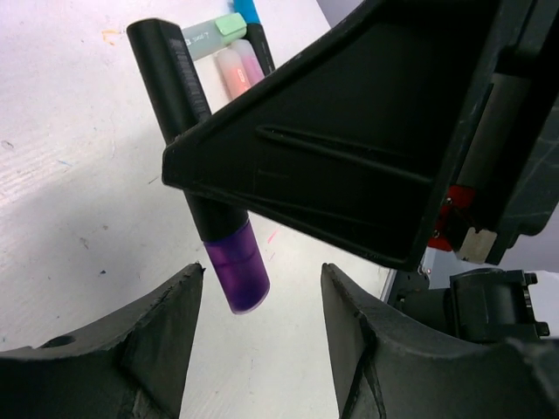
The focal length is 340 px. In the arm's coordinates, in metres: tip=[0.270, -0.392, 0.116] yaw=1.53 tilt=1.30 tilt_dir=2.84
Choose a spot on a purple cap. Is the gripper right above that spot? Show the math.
Purple cap: pixel (237, 273)
Going straight down, the gripper lands at: (266, 268)
Gap right in the image ≈ -0.023 m
Gap up in the image ≈ -0.007 m
Image right, in the arm's axes = (cos(yaw), sin(yaw)) = (cos(1.53), sin(1.53)) = (0.041, 0.999)
Image up, in the arm's axes = (-sin(yaw), cos(yaw)) = (-0.999, 0.041)
Move = gap right · image right + gap up · image up = -0.023 · (0.041, 0.999) + (-0.007) · (-0.999, 0.041) = (0.006, -0.023) m
New position = tip + move = (0.270, -0.392) + (0.006, -0.023) = (0.276, -0.415) m
Length of the move = √(0.006² + (-0.023)²) = 0.024 m
Lined up (within 0.02 m)? 0.024 ≥ 0.02, so no
